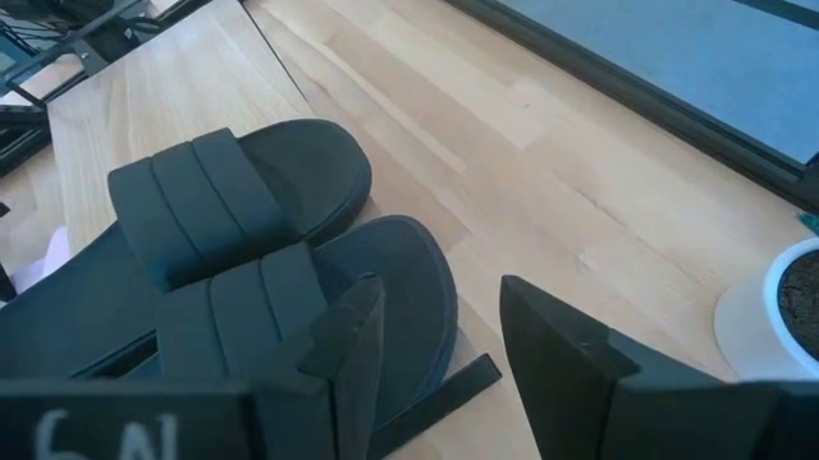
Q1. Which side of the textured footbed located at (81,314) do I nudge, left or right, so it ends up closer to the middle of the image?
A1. left

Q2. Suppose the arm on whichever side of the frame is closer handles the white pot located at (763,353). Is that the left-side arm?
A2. no

